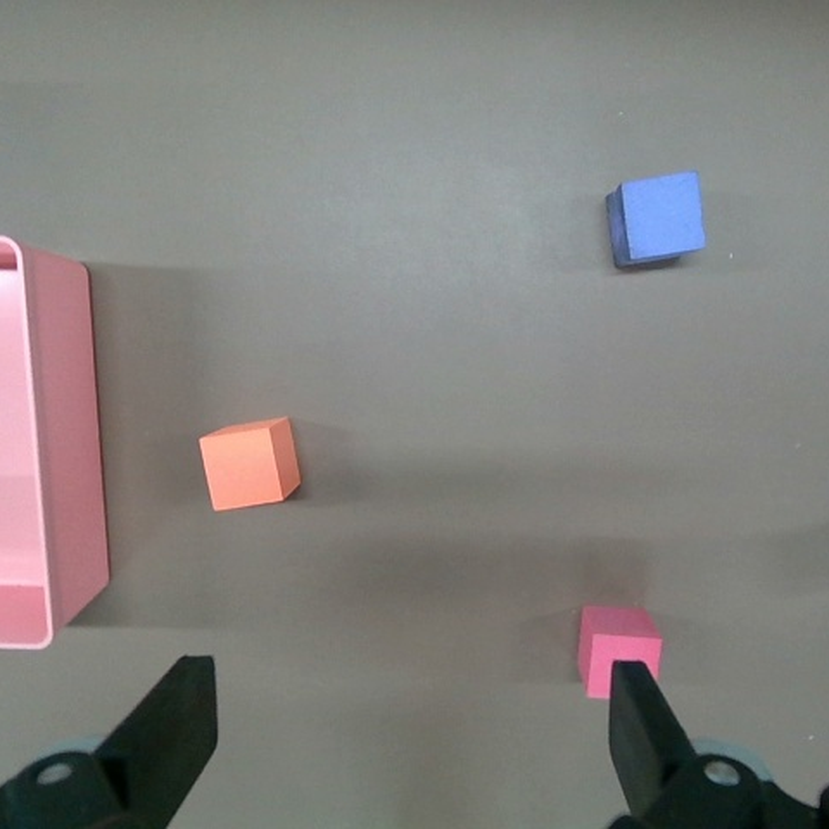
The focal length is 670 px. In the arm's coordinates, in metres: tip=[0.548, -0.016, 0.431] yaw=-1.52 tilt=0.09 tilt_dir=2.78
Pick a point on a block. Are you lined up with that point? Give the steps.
Block: at (251, 465)
Spot straight below the gripper: (464, 406)
Error right in the picture ≈ -0.173 m
Error up in the picture ≈ -0.036 m
Picture right, in the arm's axes = (cos(yaw), sin(yaw)) = (cos(-1.52), sin(-1.52)) = (0.051, -0.999)
Picture up, in the arm's axes = (-sin(yaw), cos(yaw)) = (0.999, 0.051)
Move = error right * picture right + error up * picture up = -0.173 * (0.051, -0.999) + (-0.036) * (0.999, 0.051) = (-0.045, 0.171) m
Goal = tip + move = (0.548, -0.016) + (-0.045, 0.171) = (0.503, 0.155) m
Distance to move = sqrt((-0.045)^2 + 0.171^2) = 0.177 m
Lined up (within 0.02 m)? 0.177 >= 0.02, so no
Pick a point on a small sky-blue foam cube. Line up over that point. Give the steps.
Small sky-blue foam cube: at (653, 215)
Spot straight below the gripper: (464, 406)
Error right in the picture ≈ 0.148 m
Error up in the picture ≈ 0.154 m
Picture right, in the arm's axes = (cos(yaw), sin(yaw)) = (cos(-1.52), sin(-1.52)) = (0.051, -0.999)
Picture up, in the arm's axes = (-sin(yaw), cos(yaw)) = (0.999, 0.051)
Move = error right * picture right + error up * picture up = 0.148 * (0.051, -0.999) + 0.154 * (0.999, 0.051) = (0.161, -0.140) m
Goal = tip + move = (0.548, -0.016) + (0.161, -0.140) = (0.709, -0.156) m
Distance to move = sqrt(0.161^2 + (-0.140)^2) = 0.213 m
Already lined up (within 0.02 m)? 0.213 >= 0.02, so no
